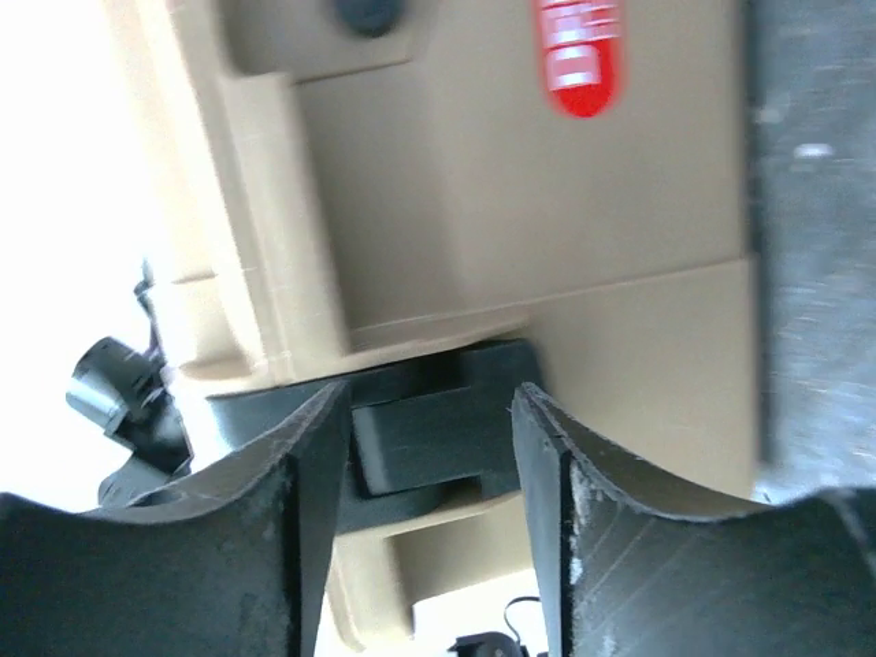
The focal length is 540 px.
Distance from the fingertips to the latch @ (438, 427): 0.9 in.
